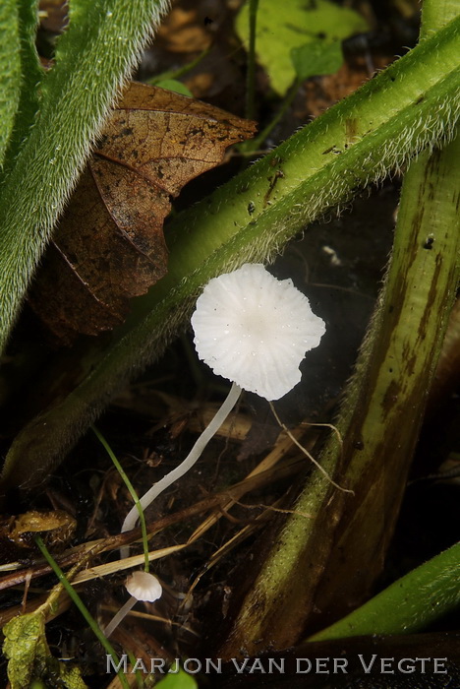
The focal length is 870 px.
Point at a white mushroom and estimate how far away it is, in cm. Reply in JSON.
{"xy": [245, 348], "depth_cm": 10.6}
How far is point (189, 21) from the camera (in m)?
0.182
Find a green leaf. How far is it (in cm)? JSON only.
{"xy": [316, 58], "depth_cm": 15.2}
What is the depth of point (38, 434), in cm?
12.4
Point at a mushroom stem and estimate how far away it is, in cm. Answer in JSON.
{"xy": [185, 464], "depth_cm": 11.6}
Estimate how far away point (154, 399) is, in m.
0.143
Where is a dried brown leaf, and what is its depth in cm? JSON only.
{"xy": [128, 207], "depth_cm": 11.8}
